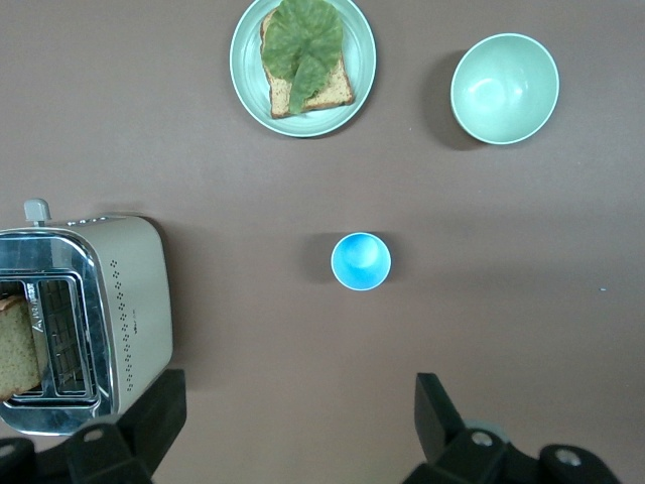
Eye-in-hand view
Prompt: Estimate depth: the toaster. A rough figure will do.
Response: 47 cm.

Prompt: How far away from the viewer does pixel (x=194, y=19) sit? A rough figure will do.
Response: 55 cm.

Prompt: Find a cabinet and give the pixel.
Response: No cabinet visible.

